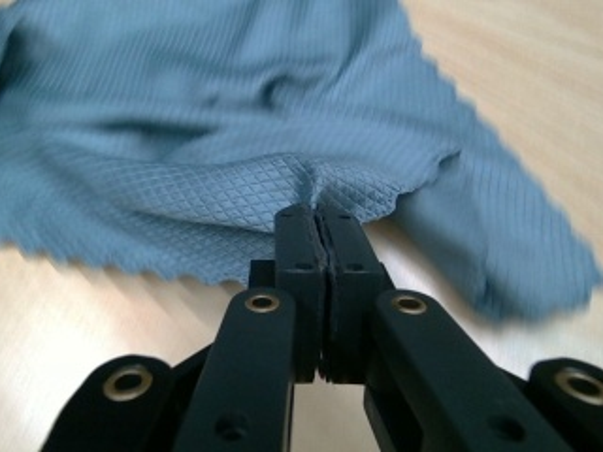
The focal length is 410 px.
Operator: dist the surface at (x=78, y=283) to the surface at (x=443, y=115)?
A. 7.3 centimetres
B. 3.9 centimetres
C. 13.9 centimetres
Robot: C
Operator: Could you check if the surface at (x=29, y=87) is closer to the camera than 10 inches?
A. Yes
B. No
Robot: A
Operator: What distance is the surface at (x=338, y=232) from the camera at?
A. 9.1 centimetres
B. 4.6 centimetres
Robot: A
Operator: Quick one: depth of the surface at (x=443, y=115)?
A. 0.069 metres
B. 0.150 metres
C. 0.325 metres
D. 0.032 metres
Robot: B
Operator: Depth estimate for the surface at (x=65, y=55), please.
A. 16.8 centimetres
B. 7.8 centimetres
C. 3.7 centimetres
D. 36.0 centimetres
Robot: A
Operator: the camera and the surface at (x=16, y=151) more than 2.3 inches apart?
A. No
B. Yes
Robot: B
